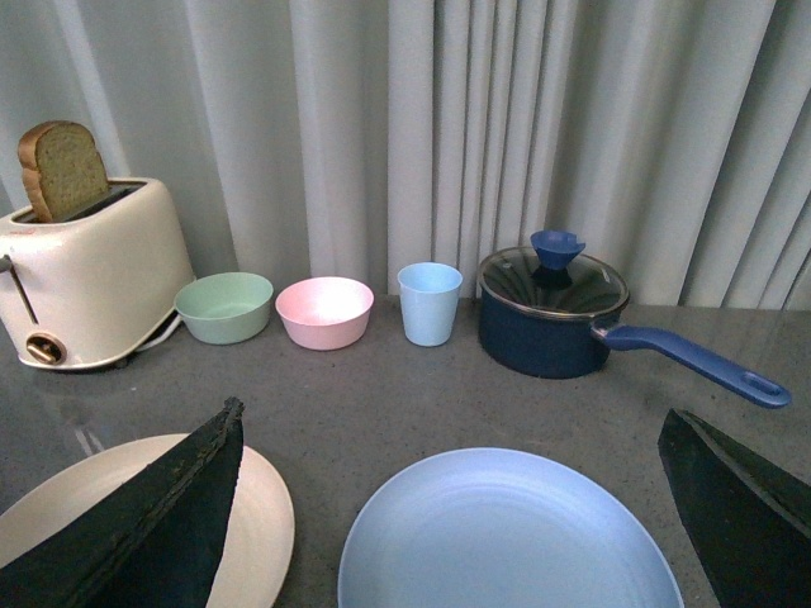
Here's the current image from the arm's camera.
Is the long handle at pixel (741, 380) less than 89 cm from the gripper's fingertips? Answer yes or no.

Yes

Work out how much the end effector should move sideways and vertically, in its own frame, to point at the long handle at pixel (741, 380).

Right 26.8 cm, down 18.7 cm

